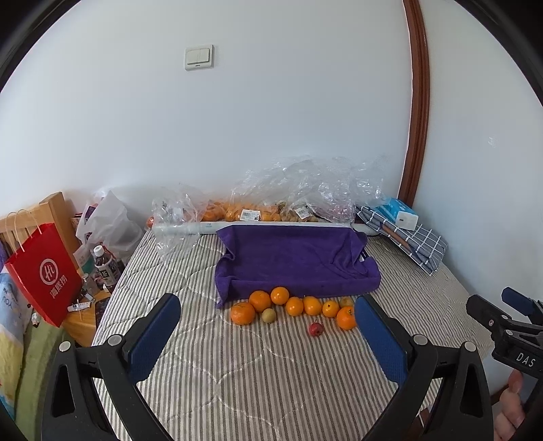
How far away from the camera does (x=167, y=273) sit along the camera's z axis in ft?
1.40

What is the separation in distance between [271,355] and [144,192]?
0.65 m

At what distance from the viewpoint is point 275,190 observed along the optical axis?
2.114 ft

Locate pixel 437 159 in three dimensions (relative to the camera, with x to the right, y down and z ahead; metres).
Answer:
(0.629, -0.280, 0.547)

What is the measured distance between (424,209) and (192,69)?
965 mm

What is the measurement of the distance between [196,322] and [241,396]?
0.516 feet

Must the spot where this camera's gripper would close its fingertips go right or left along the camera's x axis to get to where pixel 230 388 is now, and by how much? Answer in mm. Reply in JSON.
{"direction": "left", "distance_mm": 53}

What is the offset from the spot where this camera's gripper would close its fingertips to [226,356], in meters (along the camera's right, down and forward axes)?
(-0.064, 0.151, 0.146)

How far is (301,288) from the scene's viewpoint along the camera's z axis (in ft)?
1.24

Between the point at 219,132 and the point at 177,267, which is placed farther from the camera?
the point at 219,132

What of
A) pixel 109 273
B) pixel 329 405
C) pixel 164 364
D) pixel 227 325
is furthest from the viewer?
pixel 109 273

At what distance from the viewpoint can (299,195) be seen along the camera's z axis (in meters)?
0.63

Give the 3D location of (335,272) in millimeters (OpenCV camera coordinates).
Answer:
(149, 84, 444)

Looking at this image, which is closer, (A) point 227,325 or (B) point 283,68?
(A) point 227,325

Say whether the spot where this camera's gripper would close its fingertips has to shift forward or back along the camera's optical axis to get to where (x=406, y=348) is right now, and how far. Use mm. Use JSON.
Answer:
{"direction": "back", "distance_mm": 71}

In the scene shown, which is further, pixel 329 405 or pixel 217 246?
pixel 217 246

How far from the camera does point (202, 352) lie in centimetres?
27.8

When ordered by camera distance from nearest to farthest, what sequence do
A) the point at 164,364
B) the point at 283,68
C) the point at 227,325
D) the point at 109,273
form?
1. the point at 164,364
2. the point at 227,325
3. the point at 109,273
4. the point at 283,68

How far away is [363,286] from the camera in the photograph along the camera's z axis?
1.266 ft

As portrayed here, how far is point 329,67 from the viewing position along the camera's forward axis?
19.32 inches

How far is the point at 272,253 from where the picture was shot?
498 mm

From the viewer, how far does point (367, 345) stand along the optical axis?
0.29m

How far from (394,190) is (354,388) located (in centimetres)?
77.9

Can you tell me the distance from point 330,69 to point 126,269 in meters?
0.83

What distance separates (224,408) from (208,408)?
0.02m

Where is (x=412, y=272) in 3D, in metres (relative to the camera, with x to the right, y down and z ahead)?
(0.384, 0.098, 0.453)

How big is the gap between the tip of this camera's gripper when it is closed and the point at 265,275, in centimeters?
30.6
